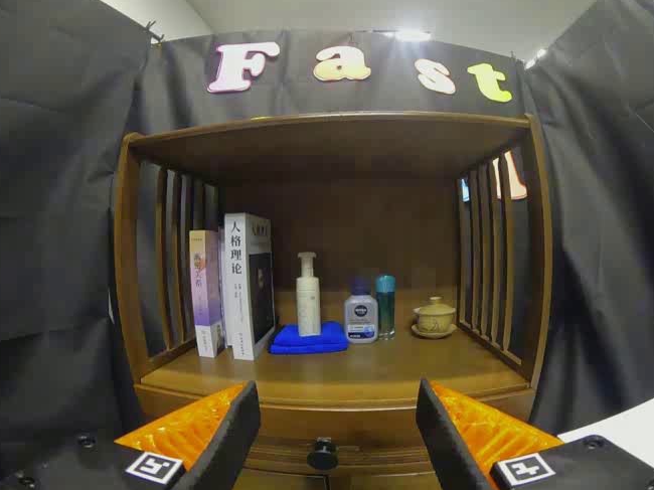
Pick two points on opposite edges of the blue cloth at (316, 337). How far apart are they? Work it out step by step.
Physical size ≈ 12.5 cm
Edges: (274, 340), (345, 336)
Size in the image = sqrt((345 - 274)^2 + (340 - 336)^2) = 71 px
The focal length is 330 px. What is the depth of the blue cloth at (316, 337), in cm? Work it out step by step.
Distance = focal length * physical size / size in the image = 330 * 12.5 / 71 = 58.1 cm
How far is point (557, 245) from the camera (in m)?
1.020
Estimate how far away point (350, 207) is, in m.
0.712
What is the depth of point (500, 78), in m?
1.309
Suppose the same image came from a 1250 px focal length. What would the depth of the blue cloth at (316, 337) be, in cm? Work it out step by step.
Distance = focal length * physical size / size in the image = 1250 * 12.5 / 71 = 220.1 cm
